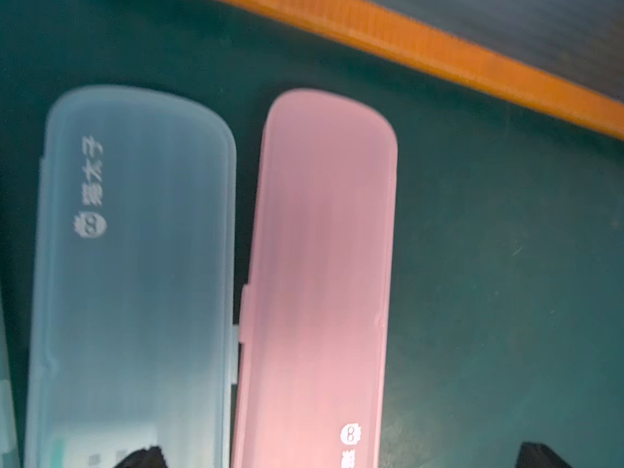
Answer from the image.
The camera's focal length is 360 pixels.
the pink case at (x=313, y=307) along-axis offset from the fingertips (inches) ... 3.4
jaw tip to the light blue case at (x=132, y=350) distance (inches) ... 4.2
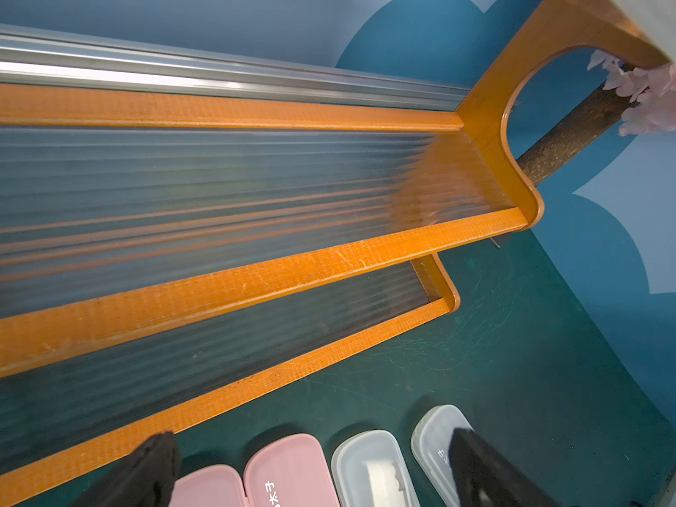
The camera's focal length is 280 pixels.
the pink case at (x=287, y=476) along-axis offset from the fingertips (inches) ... 3.3
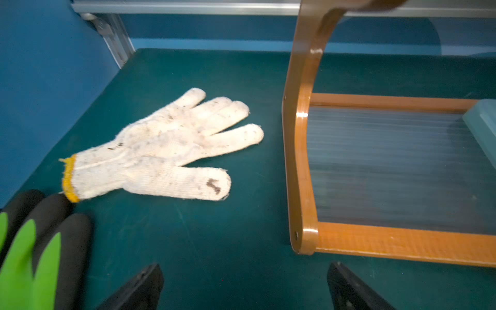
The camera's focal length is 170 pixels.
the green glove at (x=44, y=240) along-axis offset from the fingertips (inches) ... 1.4
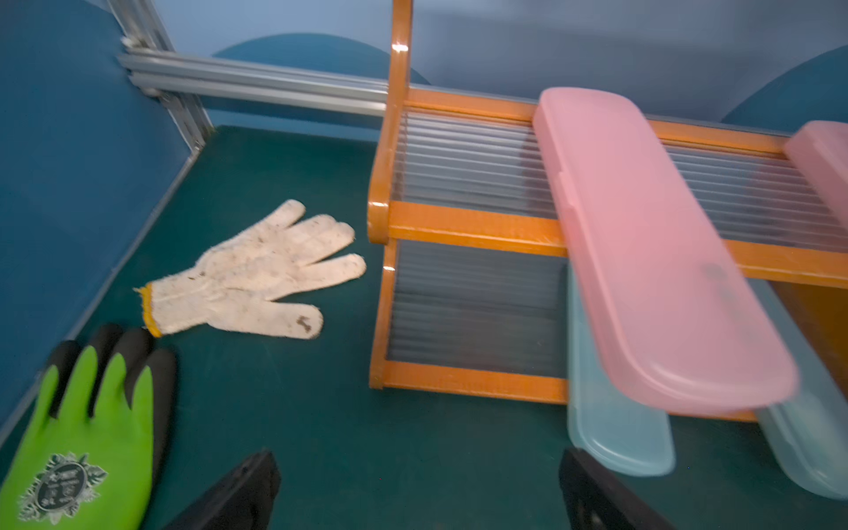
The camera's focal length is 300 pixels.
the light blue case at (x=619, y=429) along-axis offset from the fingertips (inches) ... 3.7
